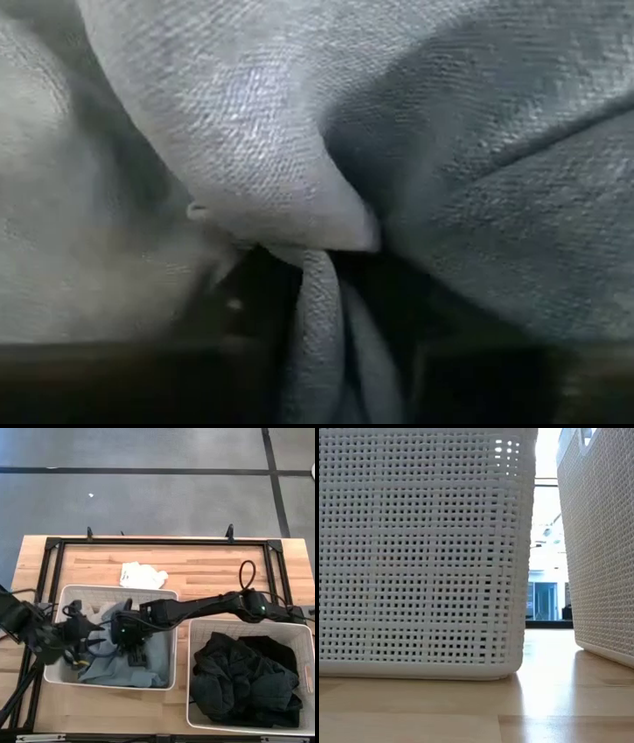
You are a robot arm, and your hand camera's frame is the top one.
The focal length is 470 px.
Could you estimate how far the pale blue-grey garment near 315,283 is from the camera (centimeters)? Answer in JSON.
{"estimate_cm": 8.1}
